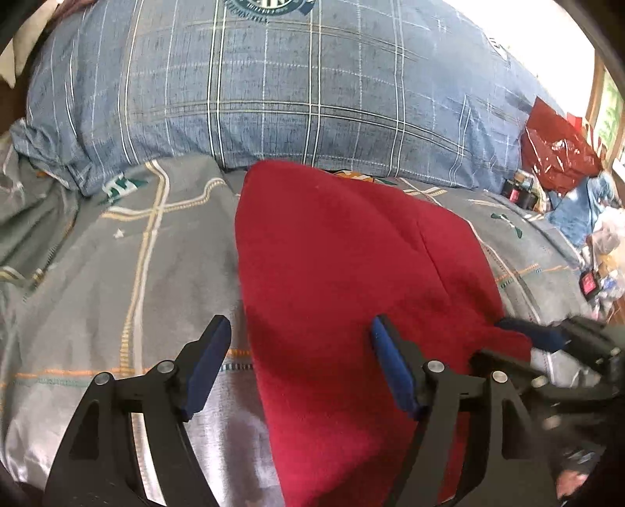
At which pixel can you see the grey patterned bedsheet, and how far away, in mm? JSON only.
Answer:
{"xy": [117, 273], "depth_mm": 191}

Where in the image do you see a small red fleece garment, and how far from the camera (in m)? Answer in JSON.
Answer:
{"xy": [336, 265], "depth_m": 0.140}

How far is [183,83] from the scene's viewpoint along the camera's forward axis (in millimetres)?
281

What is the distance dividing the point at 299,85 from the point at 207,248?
29.8cm

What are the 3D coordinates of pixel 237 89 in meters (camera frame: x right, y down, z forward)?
(-0.101, -0.264, 0.306)

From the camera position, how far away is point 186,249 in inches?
8.74

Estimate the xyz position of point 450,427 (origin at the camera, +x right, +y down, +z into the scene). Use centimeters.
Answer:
(4.1, 4.7, 4.4)

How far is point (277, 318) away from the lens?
0.403 feet

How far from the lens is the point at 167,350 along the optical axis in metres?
0.154

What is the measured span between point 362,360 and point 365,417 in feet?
0.098

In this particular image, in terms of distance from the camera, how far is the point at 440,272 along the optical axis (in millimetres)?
150

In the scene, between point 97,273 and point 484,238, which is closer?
point 97,273

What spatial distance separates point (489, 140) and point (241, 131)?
1.774 ft

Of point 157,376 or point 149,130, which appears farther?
point 149,130

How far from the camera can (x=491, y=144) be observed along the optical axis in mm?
392

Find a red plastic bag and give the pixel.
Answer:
(554, 152)

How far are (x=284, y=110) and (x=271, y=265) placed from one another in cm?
30.8

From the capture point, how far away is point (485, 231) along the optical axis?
0.939 ft

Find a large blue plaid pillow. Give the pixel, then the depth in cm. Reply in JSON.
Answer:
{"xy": [273, 98], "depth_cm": 32.3}

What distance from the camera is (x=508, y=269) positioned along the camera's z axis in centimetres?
23.7

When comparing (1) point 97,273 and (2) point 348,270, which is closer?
(2) point 348,270
